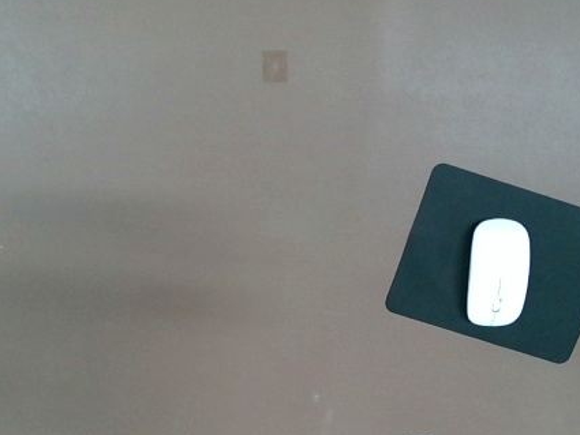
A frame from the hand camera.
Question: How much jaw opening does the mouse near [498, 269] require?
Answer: Approximately 5.8 centimeters.

